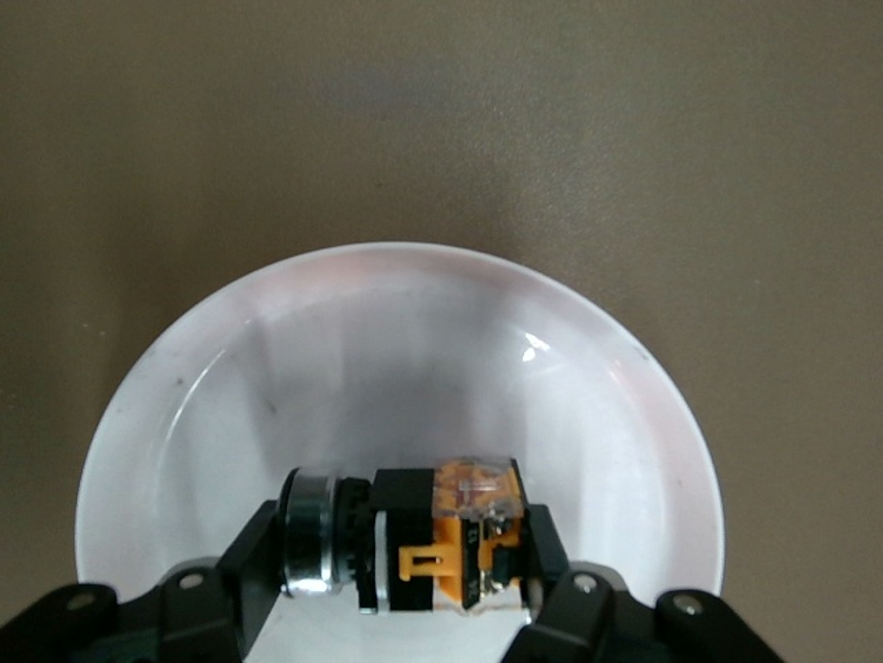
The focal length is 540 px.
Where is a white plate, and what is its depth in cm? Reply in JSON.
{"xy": [363, 358], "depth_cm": 15.7}
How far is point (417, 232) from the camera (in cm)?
15.8
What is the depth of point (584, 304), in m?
0.144
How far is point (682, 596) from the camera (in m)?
0.105
